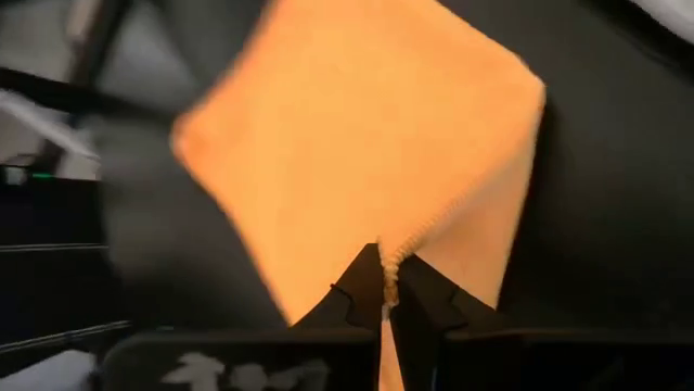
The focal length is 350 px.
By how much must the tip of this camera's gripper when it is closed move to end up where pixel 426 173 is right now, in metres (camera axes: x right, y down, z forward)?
(0.029, -0.031, 0.066)

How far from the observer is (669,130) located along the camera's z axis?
126 mm

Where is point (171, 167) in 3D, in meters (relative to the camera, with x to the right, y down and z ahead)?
(-0.180, -0.031, 0.356)

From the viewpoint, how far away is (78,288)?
6.831ft

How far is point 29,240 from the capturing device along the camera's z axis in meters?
2.035

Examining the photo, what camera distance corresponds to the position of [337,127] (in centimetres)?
21.3

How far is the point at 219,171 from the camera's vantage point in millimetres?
279

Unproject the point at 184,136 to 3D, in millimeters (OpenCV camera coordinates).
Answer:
(-144, -54, 309)

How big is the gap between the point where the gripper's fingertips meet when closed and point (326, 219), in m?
0.106

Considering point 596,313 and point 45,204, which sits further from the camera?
point 45,204

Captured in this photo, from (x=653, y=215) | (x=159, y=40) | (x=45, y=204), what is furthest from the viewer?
(x=45, y=204)

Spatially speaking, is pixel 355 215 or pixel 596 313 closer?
pixel 596 313

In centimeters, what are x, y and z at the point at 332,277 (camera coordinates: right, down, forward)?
(-0.9, 4.7, 20.8)

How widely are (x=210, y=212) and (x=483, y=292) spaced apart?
239mm

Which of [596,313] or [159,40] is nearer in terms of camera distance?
[596,313]

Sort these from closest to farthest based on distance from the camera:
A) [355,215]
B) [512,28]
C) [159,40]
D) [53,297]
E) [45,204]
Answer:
1. [512,28]
2. [355,215]
3. [159,40]
4. [45,204]
5. [53,297]

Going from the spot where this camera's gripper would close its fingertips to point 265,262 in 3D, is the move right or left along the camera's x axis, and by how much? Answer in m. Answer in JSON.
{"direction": "left", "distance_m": 0.068}

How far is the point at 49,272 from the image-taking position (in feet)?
6.649

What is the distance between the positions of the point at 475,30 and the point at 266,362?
179mm

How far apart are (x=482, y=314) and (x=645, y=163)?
11.6 centimetres

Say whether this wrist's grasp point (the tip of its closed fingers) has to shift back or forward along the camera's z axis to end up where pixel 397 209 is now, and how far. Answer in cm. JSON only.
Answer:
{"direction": "forward", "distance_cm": 7.5}

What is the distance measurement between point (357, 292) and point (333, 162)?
14.8 centimetres

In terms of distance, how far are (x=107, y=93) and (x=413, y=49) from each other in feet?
1.585

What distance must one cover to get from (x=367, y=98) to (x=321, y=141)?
4.0cm

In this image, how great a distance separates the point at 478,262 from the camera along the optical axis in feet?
0.521

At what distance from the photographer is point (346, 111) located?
0.689ft

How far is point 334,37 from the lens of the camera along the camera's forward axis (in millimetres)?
219
